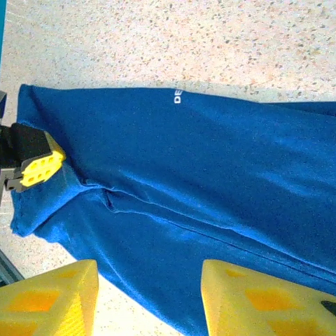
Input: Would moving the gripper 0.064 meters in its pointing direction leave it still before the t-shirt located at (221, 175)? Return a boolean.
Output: True
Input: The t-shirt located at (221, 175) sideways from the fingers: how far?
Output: Right 0.062 meters.
